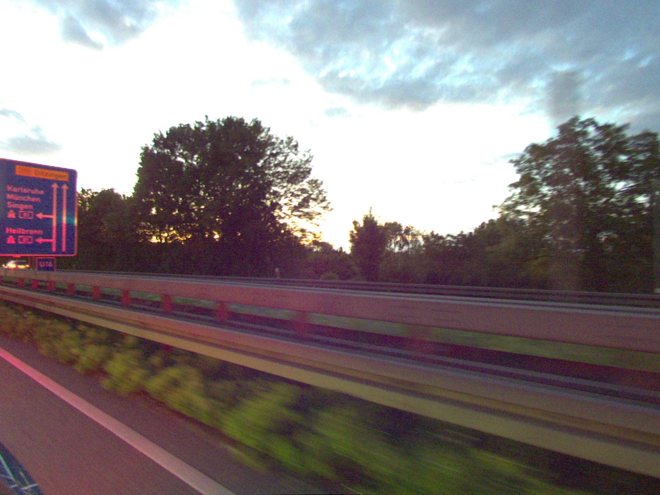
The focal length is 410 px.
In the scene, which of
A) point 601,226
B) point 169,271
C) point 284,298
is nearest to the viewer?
point 284,298

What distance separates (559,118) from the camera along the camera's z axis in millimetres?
3540

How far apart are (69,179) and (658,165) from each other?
31444mm

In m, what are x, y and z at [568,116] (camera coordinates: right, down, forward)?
(2.02, -1.09, 3.54)

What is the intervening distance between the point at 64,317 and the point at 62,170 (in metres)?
9.99

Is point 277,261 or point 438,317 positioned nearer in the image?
point 438,317

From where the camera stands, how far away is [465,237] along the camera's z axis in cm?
3003

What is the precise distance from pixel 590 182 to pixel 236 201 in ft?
73.4

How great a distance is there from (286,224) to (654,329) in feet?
75.3

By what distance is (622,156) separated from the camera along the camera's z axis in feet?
91.4

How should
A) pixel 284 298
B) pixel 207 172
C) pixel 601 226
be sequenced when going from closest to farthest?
pixel 284 298 < pixel 601 226 < pixel 207 172

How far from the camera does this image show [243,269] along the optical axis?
28.3 meters

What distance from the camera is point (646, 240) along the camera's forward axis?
2601cm

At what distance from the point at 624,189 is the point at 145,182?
3452cm

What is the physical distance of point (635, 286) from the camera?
2731 cm

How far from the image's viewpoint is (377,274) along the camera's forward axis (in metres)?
36.8

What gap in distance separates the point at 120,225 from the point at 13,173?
23.5 m

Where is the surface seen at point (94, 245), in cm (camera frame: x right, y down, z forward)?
(-2636, -23, 4545)

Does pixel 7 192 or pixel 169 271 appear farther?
pixel 169 271

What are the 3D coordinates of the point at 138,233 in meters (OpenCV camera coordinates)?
(-16.59, -1.17, 35.25)

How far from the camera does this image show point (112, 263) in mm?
45730

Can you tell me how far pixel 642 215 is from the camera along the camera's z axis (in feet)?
85.2

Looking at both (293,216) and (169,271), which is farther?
(169,271)
